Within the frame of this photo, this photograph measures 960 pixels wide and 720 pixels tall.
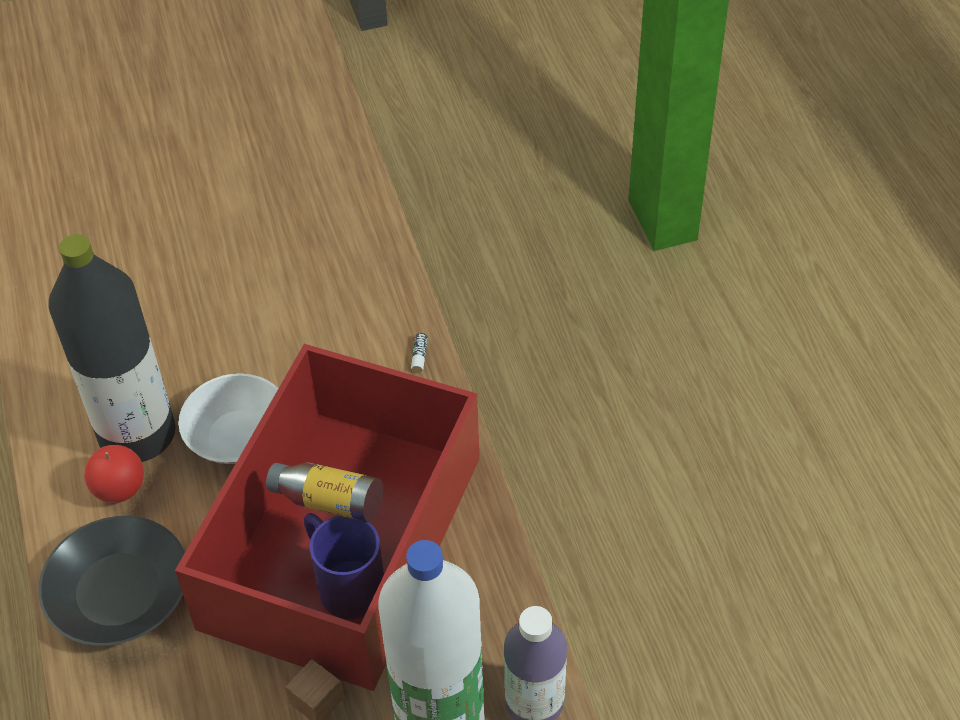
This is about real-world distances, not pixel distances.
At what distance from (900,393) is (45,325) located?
1520 mm

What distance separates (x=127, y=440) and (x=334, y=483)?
283 millimetres

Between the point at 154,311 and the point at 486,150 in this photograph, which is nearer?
the point at 154,311

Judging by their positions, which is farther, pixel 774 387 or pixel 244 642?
pixel 774 387

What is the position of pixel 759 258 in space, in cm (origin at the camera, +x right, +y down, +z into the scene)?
(52.3, -19.0, 292.1)

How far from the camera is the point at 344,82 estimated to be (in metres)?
2.120

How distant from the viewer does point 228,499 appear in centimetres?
157.7

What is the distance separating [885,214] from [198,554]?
6.063 ft

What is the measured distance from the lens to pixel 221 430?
175.8 cm

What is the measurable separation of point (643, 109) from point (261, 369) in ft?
3.942

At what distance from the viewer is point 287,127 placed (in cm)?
206.8

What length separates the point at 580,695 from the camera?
1.552 m

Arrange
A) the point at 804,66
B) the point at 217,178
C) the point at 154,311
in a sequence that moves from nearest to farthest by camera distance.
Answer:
1. the point at 154,311
2. the point at 217,178
3. the point at 804,66

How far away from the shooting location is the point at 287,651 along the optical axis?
156.2cm

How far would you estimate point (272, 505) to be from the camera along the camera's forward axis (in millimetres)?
1695

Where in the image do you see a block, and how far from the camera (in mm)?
[314, 691], 1518 mm

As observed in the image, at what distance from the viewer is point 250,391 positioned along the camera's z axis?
1771 millimetres

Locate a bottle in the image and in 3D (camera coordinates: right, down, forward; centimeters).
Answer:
(535,667), at (5.1, 28.4, 144.1)

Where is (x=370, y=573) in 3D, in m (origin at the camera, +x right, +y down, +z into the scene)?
(-0.109, 0.213, 1.557)
